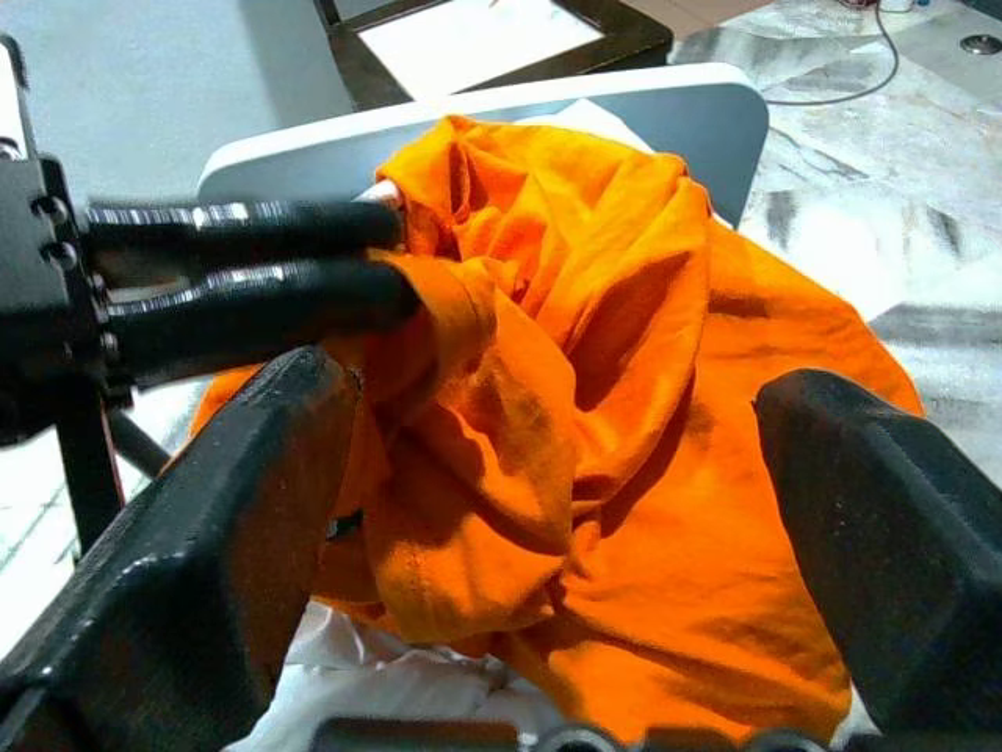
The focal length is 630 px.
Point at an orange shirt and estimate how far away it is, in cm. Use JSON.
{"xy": [627, 408], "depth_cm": 22.9}
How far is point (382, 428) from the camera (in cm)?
19.3
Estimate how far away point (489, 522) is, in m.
0.20
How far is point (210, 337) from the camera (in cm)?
14.1
